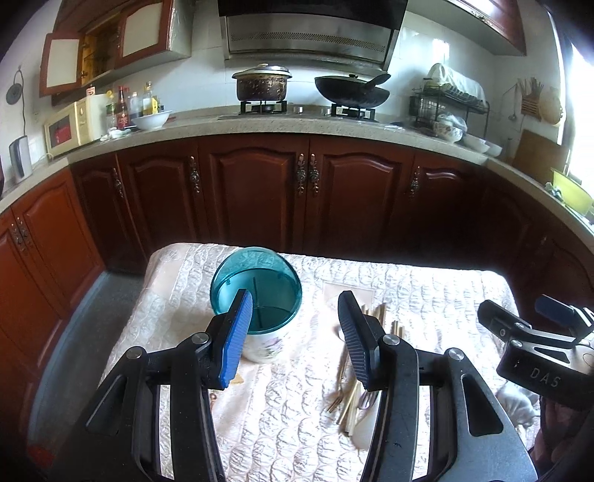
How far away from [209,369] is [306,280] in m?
0.372

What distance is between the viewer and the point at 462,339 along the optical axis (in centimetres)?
32.9

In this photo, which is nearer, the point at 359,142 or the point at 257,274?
the point at 257,274

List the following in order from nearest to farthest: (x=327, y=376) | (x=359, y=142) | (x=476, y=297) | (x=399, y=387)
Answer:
(x=399, y=387) < (x=327, y=376) < (x=476, y=297) < (x=359, y=142)

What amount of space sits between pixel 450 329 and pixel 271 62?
1.343 meters

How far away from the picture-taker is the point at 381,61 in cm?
89.0

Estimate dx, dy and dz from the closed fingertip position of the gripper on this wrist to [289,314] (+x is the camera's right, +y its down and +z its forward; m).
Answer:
(-0.005, 0.052, 0.140)

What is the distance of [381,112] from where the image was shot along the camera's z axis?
1130mm

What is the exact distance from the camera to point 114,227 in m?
0.890

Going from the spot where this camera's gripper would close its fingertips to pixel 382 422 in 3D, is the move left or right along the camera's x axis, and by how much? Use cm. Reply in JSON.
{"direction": "right", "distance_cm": 2.4}

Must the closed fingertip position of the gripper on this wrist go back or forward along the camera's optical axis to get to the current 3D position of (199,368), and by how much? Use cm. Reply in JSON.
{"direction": "back", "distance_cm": 6.8}

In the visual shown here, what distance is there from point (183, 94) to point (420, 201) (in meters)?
1.349

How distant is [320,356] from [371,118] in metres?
1.014

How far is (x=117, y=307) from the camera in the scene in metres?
0.943

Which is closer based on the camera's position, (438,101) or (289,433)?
(289,433)

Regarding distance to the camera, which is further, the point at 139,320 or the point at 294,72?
the point at 294,72

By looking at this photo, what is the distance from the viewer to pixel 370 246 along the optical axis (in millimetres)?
971

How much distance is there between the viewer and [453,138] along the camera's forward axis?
82.1 centimetres

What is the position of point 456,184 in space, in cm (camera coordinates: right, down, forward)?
(69.6, -25.2, 78.2)

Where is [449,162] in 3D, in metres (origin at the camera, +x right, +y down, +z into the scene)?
(0.628, -0.325, 0.729)

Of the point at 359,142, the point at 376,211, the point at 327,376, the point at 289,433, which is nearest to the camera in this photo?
the point at 289,433

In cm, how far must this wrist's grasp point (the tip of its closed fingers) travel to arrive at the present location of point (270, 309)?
19.0

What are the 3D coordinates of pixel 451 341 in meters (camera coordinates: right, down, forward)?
(0.302, 0.189, 0.334)

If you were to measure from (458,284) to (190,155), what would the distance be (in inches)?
35.70

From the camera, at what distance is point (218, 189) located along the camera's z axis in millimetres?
817

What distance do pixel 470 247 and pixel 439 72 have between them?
3.196ft

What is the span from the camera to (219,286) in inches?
11.77
